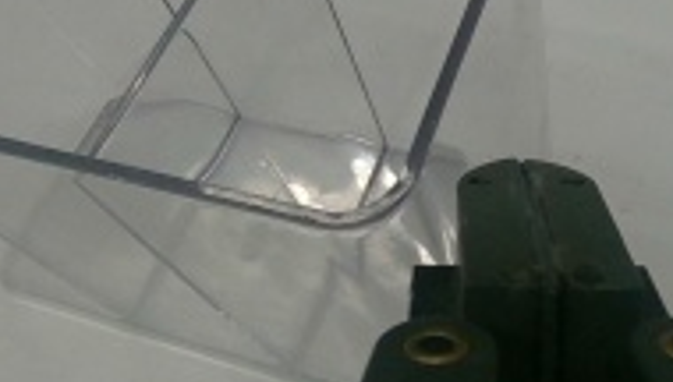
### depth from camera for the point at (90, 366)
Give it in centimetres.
around 18.1 cm

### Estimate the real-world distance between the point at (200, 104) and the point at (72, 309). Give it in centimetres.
around 6.2 cm

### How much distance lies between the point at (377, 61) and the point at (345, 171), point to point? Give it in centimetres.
around 3.4 cm

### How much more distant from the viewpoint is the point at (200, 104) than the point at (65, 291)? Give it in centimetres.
around 3.0 cm

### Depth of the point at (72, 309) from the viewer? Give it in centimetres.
around 18.9 cm

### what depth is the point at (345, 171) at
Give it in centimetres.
around 19.0 cm

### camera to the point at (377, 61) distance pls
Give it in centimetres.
around 20.4 cm

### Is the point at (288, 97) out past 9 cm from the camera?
yes

